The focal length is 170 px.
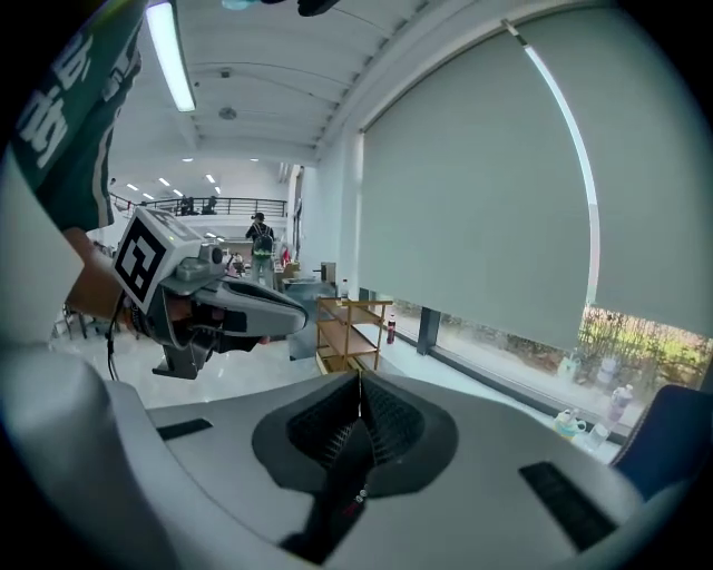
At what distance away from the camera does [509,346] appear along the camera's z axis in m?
0.772

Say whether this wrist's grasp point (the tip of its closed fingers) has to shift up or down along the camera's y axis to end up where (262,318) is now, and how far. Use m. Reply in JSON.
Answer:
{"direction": "up", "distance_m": 0.024}

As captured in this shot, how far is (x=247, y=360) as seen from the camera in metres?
1.764

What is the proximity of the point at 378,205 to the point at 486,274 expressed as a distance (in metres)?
1.203

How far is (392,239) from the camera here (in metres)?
1.427

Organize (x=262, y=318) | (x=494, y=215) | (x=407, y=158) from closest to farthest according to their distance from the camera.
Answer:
(x=262, y=318)
(x=494, y=215)
(x=407, y=158)

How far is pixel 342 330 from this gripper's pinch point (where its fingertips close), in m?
1.453

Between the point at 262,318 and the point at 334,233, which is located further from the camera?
the point at 334,233

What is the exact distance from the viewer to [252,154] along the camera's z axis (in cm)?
207.6

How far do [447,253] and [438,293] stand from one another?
0.868 feet

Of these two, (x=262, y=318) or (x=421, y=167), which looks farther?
(x=421, y=167)

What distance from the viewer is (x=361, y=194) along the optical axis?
1.848 meters

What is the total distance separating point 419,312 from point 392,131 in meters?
1.758

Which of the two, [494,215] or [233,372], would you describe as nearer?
[494,215]

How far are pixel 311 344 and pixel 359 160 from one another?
7.582 ft

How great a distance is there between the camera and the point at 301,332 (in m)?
1.789

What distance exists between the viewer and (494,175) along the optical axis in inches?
26.20

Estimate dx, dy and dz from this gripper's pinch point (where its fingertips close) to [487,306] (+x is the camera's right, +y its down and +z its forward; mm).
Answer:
(682, 55, 659)

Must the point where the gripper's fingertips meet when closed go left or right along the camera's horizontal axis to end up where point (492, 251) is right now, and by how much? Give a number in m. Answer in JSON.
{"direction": "right", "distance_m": 0.701}

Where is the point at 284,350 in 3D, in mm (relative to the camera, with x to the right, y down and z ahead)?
(-1006, 856, 2068)

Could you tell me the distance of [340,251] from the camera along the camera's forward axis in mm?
1896

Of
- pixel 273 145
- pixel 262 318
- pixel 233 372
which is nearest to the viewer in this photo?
pixel 262 318

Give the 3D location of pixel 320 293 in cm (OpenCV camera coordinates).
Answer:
(-42.5, 7.6, 177.9)

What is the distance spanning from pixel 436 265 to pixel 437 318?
15.75 inches

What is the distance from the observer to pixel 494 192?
0.687 m

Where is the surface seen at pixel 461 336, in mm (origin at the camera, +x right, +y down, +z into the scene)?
(720, 357, 1060)

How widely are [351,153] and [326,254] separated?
4.418ft
